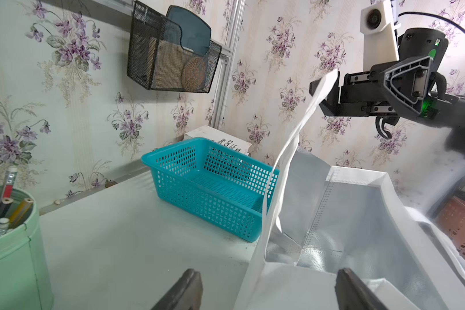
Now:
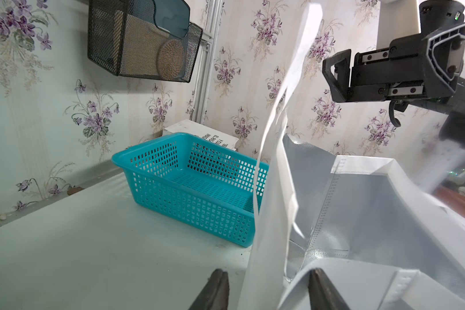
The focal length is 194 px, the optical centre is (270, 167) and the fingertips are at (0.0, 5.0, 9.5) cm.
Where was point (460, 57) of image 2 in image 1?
[424, 83]
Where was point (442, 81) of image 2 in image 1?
[405, 105]
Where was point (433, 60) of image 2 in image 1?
[392, 88]
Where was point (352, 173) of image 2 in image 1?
[346, 183]
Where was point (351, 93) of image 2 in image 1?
[339, 109]
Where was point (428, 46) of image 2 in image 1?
[386, 77]
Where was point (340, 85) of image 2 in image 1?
[329, 102]
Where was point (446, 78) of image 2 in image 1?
[409, 102]
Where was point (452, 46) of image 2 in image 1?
[416, 74]
